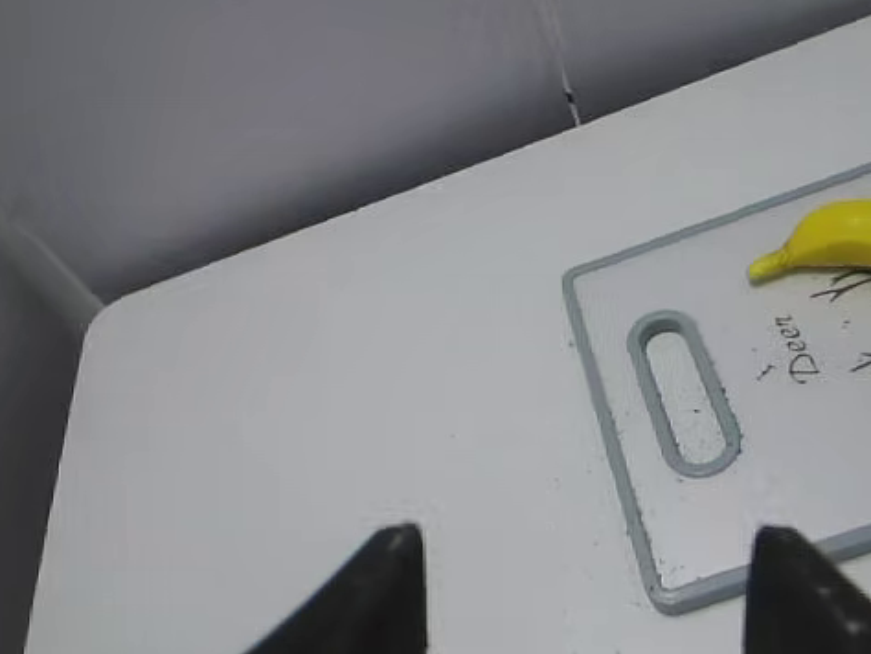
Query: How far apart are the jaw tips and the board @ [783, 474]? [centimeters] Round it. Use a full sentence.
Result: The board @ [783, 474] is located 32 cm from the end effector's fingertips.
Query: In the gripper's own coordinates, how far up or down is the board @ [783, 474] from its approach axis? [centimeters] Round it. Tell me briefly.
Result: Move 13 cm down.
